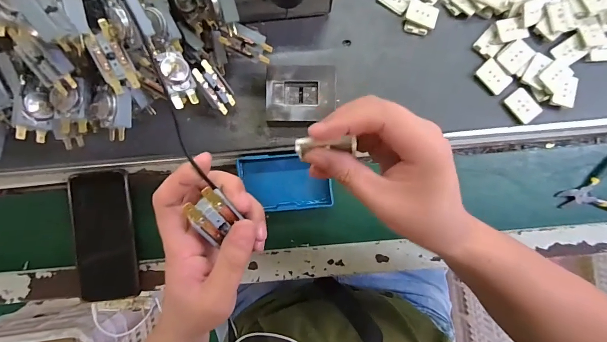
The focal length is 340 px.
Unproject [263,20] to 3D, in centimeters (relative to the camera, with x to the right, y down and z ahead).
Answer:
(-5.0, -18.2, 41.9)

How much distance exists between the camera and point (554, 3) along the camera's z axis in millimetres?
414

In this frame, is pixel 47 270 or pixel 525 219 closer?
pixel 47 270

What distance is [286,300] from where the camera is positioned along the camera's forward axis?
499mm

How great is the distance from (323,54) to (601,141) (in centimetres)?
38.2

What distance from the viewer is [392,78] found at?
0.42 meters

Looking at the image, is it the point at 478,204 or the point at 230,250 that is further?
the point at 478,204

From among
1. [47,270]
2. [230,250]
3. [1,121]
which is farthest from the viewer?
[47,270]

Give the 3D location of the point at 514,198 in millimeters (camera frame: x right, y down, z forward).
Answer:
(272, 36, 455)

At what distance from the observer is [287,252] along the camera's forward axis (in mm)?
435

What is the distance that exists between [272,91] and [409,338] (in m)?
0.32

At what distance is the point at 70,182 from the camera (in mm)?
411

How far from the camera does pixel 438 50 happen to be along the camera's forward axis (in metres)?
0.43

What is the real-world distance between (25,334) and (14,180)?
0.28 meters

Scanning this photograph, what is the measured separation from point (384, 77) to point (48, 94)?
350 millimetres

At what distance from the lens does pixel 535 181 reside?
0.45 metres

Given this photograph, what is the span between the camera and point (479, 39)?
16.70 inches

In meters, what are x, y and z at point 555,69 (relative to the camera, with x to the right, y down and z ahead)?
(0.288, -0.115, 0.411)

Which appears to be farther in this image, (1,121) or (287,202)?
(287,202)

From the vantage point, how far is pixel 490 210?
460mm

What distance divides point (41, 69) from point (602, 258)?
3.651ft

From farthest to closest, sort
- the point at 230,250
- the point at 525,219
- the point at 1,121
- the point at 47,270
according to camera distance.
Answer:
1. the point at 525,219
2. the point at 47,270
3. the point at 1,121
4. the point at 230,250

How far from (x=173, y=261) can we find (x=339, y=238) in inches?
9.97
